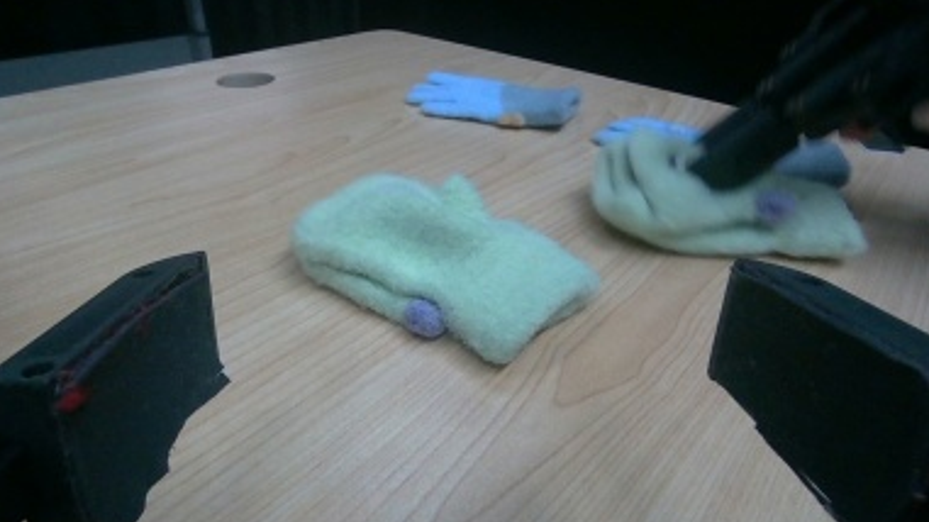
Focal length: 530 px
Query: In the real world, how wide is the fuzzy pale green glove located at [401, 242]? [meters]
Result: about 0.106 m
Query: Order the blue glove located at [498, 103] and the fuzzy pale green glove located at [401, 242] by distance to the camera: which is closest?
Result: the fuzzy pale green glove
